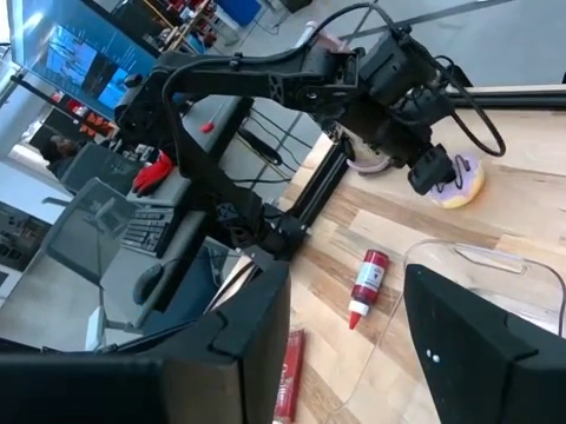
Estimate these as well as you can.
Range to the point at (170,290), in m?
roughly 1.084 metres
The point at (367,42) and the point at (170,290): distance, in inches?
roughly 115.2 inches
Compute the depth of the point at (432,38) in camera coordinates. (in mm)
roughly 2516 millimetres
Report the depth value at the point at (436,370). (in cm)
roughly 8.1 centimetres
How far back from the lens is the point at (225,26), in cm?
roughly 543.1 centimetres
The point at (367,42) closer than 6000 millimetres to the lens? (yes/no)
yes
